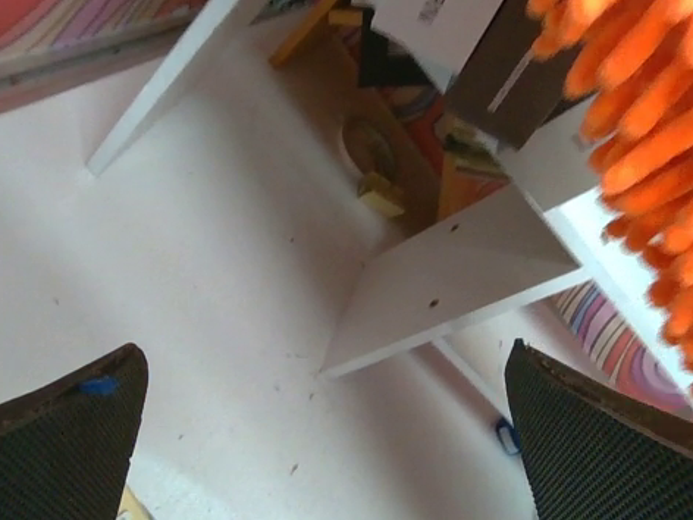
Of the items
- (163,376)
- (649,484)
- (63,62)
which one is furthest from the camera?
(63,62)

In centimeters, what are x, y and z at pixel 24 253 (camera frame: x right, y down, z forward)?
(-20.4, -0.4, 35.8)

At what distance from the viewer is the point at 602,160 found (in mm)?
141

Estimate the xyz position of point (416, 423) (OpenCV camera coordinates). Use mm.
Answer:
(67, 158, 550)

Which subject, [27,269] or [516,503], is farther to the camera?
[516,503]

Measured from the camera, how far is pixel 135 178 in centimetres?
44.0

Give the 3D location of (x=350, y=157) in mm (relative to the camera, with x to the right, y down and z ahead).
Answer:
(4, -112, 644)

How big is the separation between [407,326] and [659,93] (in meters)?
0.325

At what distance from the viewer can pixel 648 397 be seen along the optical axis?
35.04 inches

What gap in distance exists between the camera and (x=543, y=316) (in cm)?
54.8

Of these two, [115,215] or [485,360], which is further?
[485,360]

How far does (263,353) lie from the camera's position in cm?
45.7

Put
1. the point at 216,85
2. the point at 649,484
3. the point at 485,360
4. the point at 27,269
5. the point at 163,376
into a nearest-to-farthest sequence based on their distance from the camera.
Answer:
the point at 649,484 → the point at 27,269 → the point at 163,376 → the point at 485,360 → the point at 216,85

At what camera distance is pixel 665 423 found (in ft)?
0.298

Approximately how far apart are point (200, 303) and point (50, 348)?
11.6cm

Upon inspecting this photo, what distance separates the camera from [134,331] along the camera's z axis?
0.389m

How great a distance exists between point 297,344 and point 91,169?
0.689ft

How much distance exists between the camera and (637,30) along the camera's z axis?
125 mm

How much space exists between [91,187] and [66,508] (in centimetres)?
35.0

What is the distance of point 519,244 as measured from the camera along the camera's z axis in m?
0.411

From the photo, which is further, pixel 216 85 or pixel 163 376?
pixel 216 85

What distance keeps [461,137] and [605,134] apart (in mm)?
404

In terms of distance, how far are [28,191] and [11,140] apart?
3.9 cm
